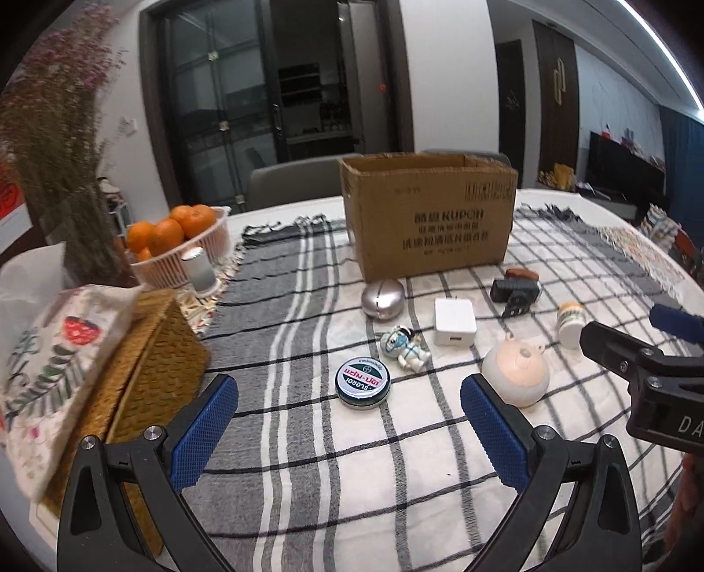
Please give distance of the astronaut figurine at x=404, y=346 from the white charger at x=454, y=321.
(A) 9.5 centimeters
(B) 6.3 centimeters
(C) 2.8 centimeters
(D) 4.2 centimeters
B
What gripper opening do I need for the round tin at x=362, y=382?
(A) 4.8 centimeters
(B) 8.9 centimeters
A
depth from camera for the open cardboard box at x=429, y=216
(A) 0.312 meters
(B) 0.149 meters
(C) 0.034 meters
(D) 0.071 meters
A
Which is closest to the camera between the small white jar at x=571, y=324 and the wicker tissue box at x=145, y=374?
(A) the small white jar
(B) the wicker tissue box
B
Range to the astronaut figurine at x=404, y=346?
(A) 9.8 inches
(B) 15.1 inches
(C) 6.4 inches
A
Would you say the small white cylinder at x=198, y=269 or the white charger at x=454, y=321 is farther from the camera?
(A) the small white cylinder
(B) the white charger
A
